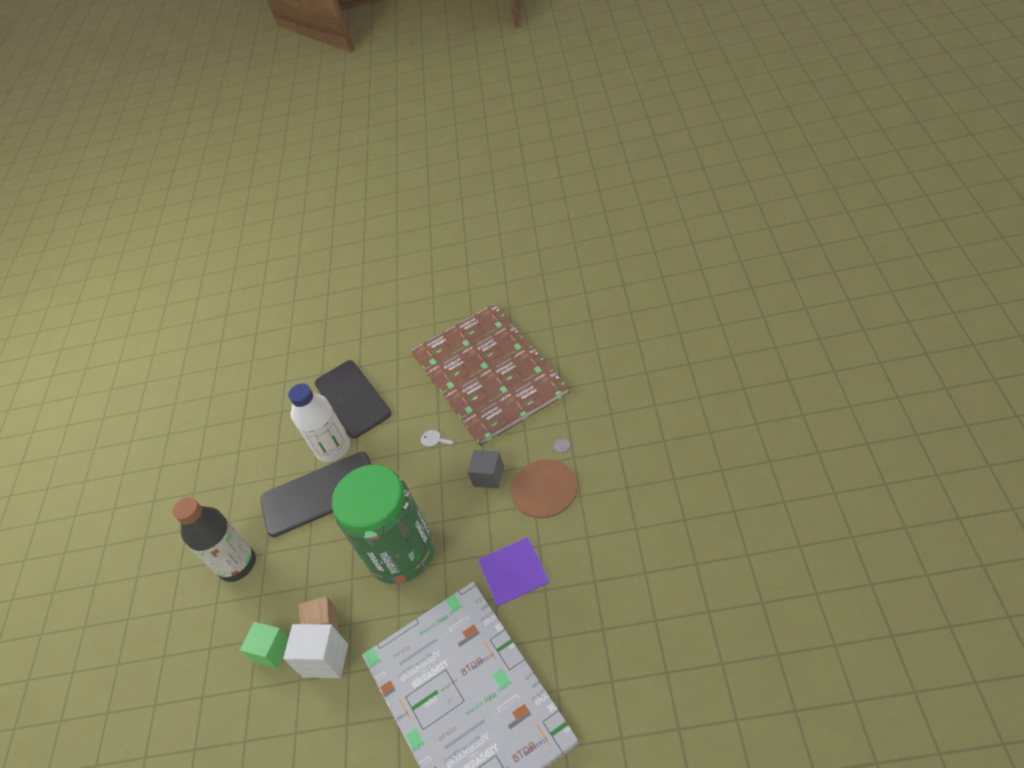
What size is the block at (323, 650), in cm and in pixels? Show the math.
Physical span ~ 6.8 cm
Endpoints: (286, 649), (345, 652)
Apparent span = sqrt((345 - 286)**2 + (652 - 649)**2) = 59 px
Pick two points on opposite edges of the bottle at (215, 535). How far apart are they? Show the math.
Physical span ~ 5.3 cm
Endpoints: (195, 553), (229, 523)
Apparent span = sqrt((229 - 195)**2 + (553 - 523)**2) = 45 px
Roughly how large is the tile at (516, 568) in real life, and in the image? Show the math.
Physical span ~ 6.6 cm
Endpoints: (488, 582), (538, 559)
Apparent span = sqrt((538 - 488)**2 + (582 - 559)**2) = 55 px
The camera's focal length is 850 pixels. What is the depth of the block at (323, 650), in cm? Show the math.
Distance from the camera = focal length * physical span / apparent span = 850 * 6.8 / 59 = 98.0 cm
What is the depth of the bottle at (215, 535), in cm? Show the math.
Distance from the camera = focal length * physical span / apparent span = 850 * 5.3 / 45 = 100.1 cm
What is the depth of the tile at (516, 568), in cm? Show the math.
Distance from the camera = focal length * physical span / apparent span = 850 * 6.6 / 55 = 102.0 cm
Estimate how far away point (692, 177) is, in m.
1.424
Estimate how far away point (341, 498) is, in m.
0.964
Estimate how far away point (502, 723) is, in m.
0.898
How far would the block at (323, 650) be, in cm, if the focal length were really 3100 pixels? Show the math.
Distance from the camera = focal length * physical span / apparent span = 3100 * 6.8 / 59 = 357.3 cm
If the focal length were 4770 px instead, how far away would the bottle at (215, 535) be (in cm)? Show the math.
Distance from the camera = focal length * physical span / apparent span = 4770 * 5.3 / 45 = 561.8 cm
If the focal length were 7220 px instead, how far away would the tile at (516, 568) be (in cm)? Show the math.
Distance from the camera = focal length * physical span / apparent span = 7220 * 6.6 / 55 = 866.4 cm
